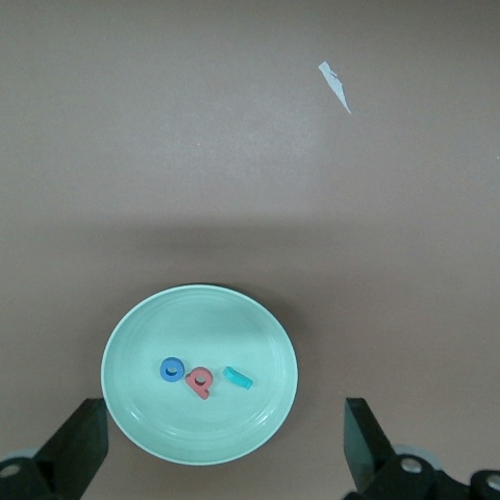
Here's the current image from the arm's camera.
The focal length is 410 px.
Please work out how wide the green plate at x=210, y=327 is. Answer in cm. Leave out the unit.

19.7

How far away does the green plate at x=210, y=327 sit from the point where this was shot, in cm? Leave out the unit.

42.0

